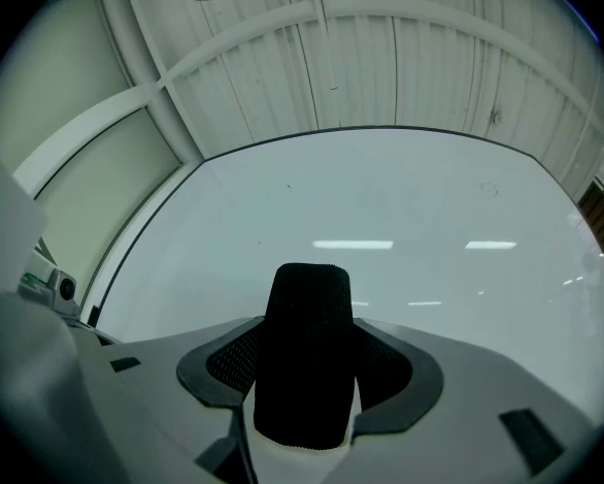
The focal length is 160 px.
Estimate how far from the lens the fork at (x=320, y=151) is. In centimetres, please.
I can't answer that: there isn't a fork in the photo.

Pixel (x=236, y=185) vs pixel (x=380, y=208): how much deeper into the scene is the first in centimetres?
12.5 centimeters

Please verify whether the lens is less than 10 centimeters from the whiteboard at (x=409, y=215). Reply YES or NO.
NO

